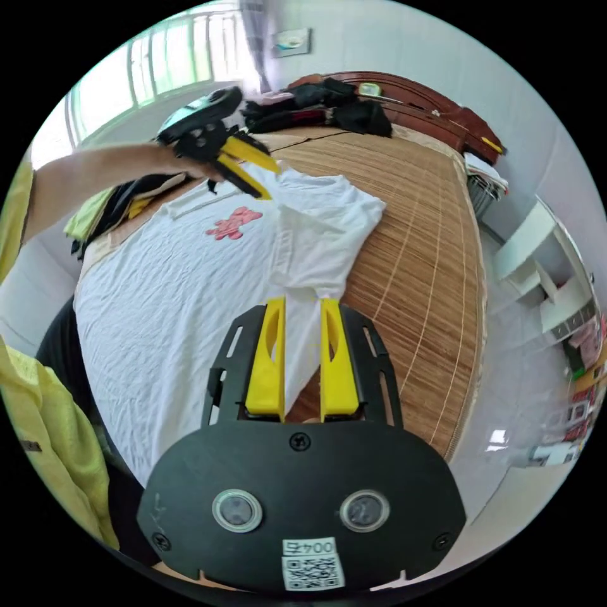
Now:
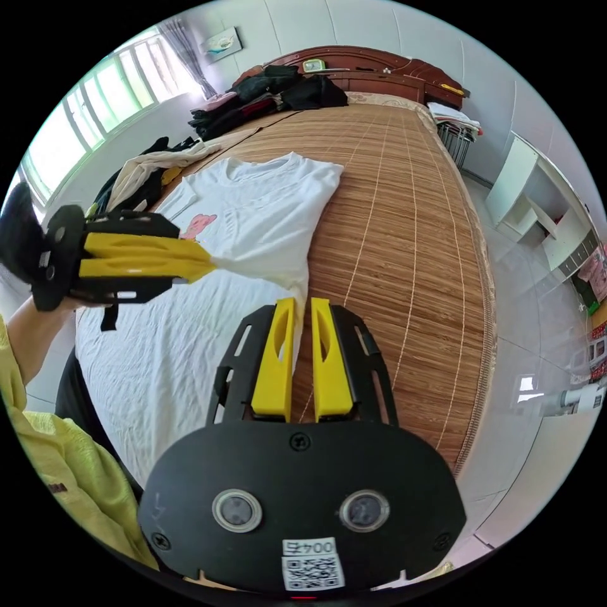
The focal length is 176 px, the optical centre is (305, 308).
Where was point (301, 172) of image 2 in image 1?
[347, 197]
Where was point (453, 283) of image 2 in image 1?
[455, 326]
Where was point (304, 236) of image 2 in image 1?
[346, 259]
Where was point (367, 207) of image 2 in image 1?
[398, 247]
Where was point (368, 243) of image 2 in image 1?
[395, 278]
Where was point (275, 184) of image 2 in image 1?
[322, 202]
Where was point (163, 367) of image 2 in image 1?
[185, 345]
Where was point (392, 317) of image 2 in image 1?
[406, 343]
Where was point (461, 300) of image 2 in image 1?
[459, 341]
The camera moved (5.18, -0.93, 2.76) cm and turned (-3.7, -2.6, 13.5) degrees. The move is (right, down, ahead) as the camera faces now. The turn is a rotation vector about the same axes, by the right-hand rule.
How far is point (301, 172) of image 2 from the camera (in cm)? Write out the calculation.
In image 1: (347, 197)
Lens distortion: too large to triangulate
Depth ≈ 28.7 cm
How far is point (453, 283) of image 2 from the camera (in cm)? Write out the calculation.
In image 1: (455, 326)
Lens distortion: too large to triangulate
Depth ≈ 16.5 cm
